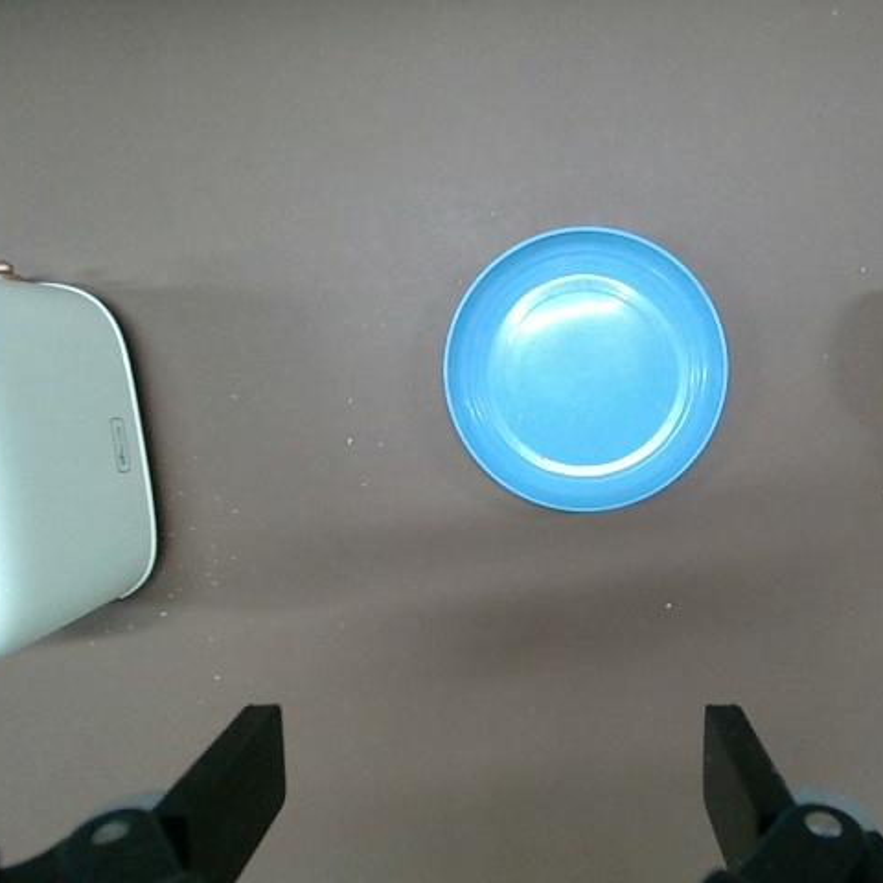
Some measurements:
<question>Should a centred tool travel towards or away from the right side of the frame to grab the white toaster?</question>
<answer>Away from.</answer>
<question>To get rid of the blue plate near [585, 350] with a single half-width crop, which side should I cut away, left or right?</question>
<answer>Right.</answer>
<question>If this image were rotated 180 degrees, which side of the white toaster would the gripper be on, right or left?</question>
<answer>Left.</answer>
